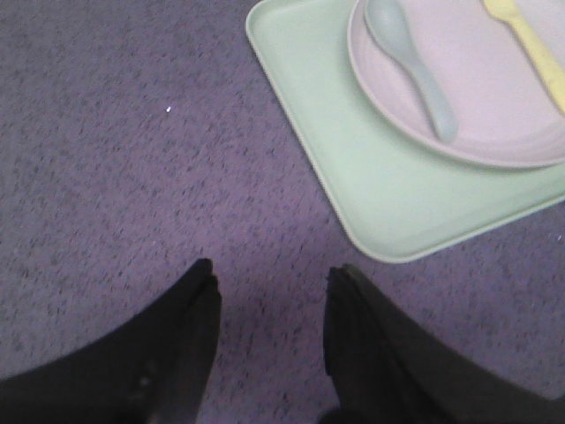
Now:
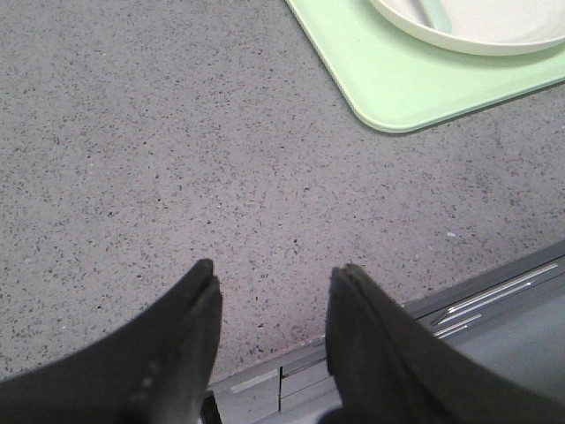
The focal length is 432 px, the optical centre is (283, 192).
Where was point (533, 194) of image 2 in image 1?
[541, 337]
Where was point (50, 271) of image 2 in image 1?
out of view
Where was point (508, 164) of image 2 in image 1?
[516, 299]
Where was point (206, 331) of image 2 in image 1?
on the gripper
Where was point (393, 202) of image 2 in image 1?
hidden
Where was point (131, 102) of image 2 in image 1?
[104, 223]
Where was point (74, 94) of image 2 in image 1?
[42, 212]
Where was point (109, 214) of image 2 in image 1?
hidden
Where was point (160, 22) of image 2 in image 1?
[134, 112]
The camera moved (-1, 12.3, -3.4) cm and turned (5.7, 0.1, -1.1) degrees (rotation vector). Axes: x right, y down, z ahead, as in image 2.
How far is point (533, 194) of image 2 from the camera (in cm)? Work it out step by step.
Match in image 1: (541, 337)
Lens distortion: small
Corrected for the turn = (541, 337) rotated by (-5.7, -0.1, 1.1) degrees = (547, 392)
Shift in y = 392 - 194 = 198 px
Pixels from centre = 392 - 192 = 200 px
Depth = (focal length * move down - pixels from centre * move ahead) / shift = (432 * 12.3 - 200 * (-3.4)) / 198 = (5313.6 - (-680)) / 198 = 5993.6 / 198 = 30.3 cm
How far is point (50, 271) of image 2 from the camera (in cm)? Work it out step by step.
Match in image 1: out of view, so can't triangulate
Estimated depth ≈ 27.7 cm
